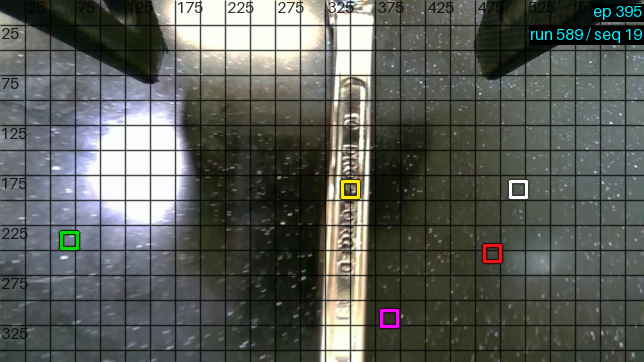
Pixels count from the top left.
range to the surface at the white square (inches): 4.6
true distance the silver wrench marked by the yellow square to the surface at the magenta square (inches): 1.6
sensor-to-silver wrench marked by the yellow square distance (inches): 4.2
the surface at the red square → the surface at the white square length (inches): 1.0
